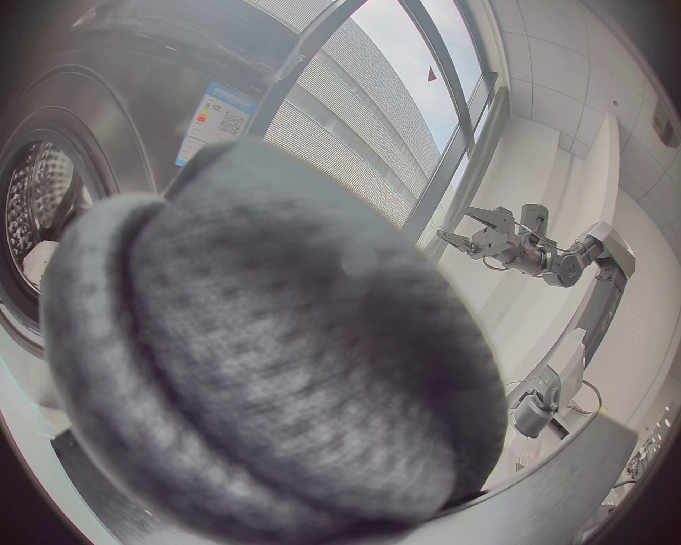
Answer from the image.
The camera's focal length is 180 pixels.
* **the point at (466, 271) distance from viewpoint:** 1.8 metres
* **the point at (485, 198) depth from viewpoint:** 1.6 metres
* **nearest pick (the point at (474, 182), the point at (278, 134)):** the point at (278, 134)
